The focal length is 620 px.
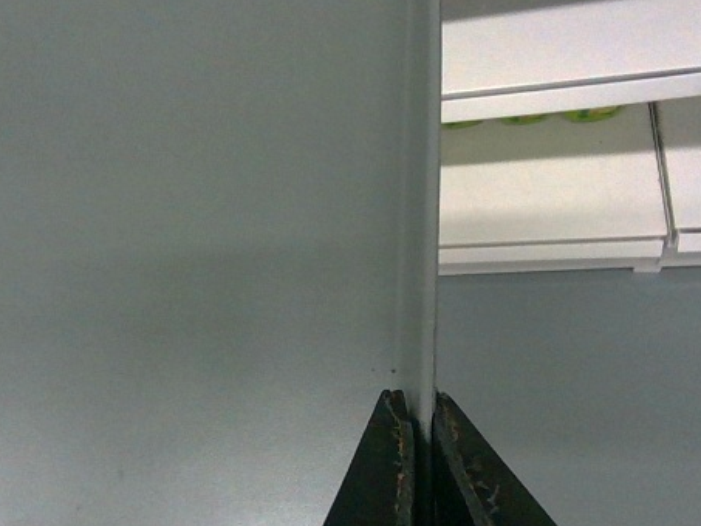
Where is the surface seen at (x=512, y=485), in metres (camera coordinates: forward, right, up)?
(0.075, 0.020, -0.027)

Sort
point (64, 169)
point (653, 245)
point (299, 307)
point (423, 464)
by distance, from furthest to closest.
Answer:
point (653, 245) → point (64, 169) → point (299, 307) → point (423, 464)

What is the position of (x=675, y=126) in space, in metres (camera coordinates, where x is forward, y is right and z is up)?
(0.865, 0.456, 0.193)

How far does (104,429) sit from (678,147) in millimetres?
909

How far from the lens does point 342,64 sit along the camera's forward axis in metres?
0.136

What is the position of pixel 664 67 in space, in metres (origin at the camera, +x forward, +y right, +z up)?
(0.645, 0.328, 0.205)

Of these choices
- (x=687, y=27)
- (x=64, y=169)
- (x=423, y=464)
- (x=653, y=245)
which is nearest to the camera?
(x=423, y=464)

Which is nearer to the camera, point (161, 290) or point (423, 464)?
point (423, 464)

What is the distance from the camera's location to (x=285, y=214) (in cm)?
12.6

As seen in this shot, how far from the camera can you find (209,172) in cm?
13.6

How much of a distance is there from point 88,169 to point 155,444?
0.227 feet

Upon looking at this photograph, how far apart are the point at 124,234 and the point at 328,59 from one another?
59 millimetres

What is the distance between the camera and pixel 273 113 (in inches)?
5.38

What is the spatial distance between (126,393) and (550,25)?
2.328ft

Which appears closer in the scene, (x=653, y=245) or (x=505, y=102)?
(x=505, y=102)

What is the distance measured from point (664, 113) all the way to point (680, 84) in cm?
25.0

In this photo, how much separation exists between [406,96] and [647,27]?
66.4 centimetres

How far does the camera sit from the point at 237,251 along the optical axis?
12.7cm

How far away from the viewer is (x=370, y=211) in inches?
4.74

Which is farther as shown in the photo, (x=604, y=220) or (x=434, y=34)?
(x=604, y=220)

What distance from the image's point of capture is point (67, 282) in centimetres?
13.6

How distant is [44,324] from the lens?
134mm

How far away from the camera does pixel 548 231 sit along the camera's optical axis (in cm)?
87.1
